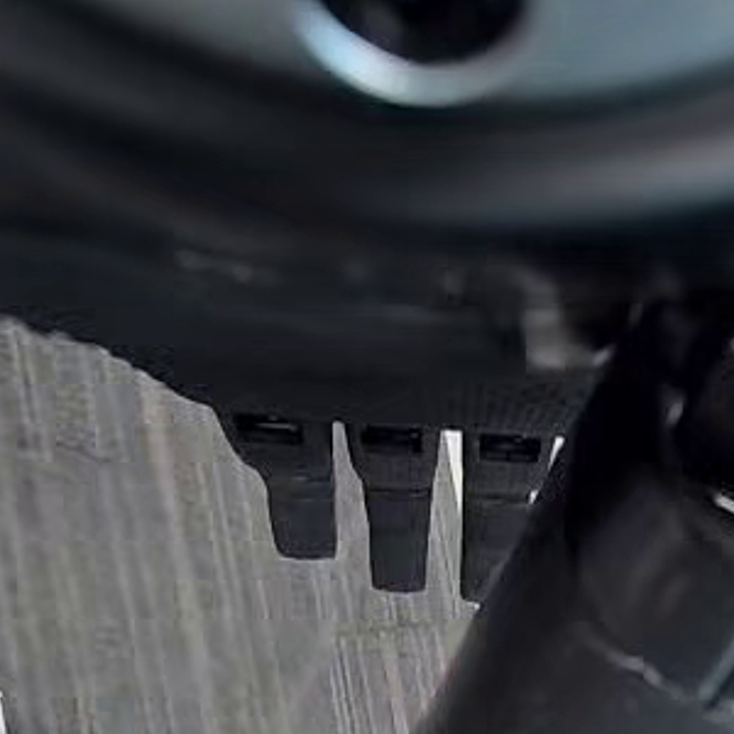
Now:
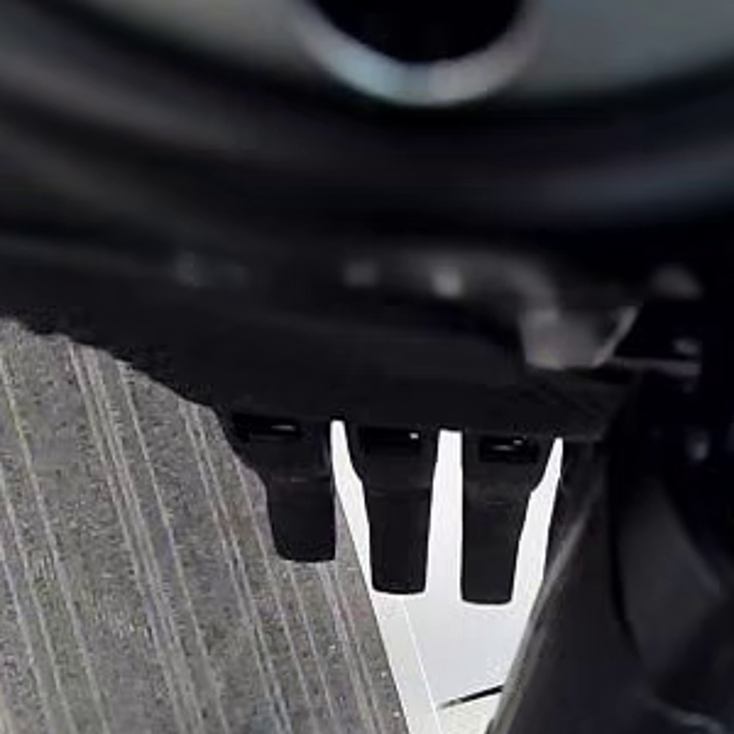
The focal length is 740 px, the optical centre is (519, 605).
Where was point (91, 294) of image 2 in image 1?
on the gripper
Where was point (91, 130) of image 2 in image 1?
on the gripper
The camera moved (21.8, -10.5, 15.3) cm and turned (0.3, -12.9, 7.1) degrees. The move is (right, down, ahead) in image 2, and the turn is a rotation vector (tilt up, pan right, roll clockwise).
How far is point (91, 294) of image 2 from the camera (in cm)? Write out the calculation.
Match in image 1: it moves with the camera, so can't triangulate
Estimated depth ≈ 5.3 cm
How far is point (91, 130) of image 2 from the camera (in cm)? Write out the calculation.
Match in image 1: it moves with the camera, so can't triangulate
Estimated depth ≈ 4.1 cm
